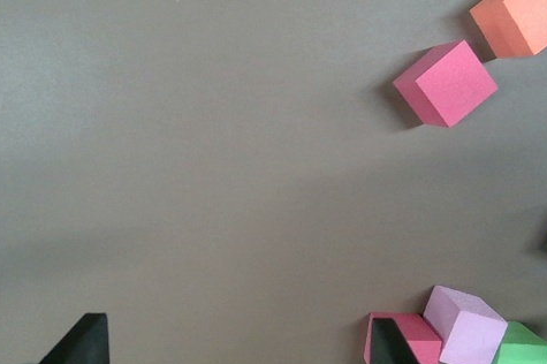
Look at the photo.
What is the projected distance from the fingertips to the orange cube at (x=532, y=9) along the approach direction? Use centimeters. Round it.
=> 27 centimeters
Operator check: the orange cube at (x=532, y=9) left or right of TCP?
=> Right
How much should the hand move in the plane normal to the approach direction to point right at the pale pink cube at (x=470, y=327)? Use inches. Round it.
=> Right 9 inches; down 5 inches
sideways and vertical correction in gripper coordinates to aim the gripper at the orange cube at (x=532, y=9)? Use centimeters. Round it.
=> Right 26 centimeters; up 19 centimeters
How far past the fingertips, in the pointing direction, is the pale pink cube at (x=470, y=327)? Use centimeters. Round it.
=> 30 centimeters
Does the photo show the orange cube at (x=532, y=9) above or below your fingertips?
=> Above
